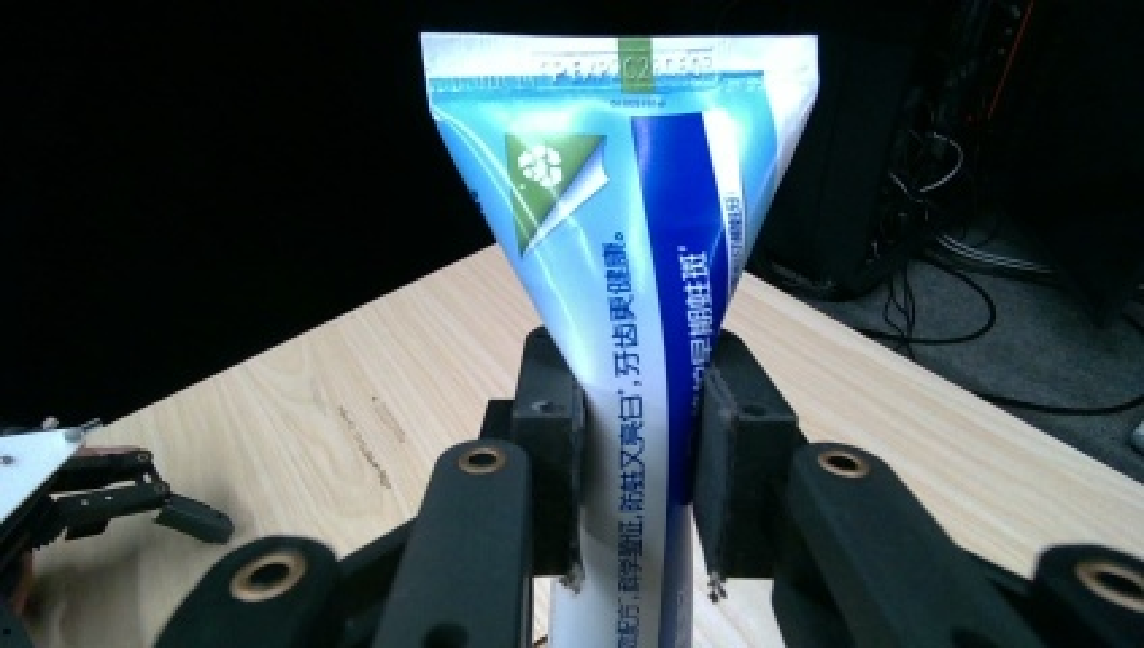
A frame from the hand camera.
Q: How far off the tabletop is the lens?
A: 31 centimeters.
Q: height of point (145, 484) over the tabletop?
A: 5 centimeters.
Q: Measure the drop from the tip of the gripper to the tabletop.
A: 23 centimeters.
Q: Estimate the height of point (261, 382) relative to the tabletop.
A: 0 centimeters.
